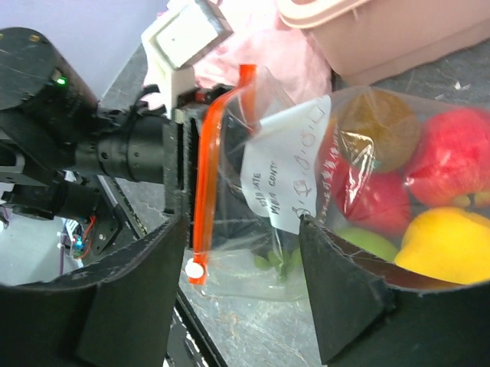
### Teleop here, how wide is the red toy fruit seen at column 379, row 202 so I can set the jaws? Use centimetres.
3.9cm.

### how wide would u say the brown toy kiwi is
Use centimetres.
5.5cm.

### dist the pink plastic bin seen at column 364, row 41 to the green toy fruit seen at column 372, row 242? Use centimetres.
16.7cm.

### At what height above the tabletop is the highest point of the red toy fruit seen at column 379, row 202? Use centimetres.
11.2cm.

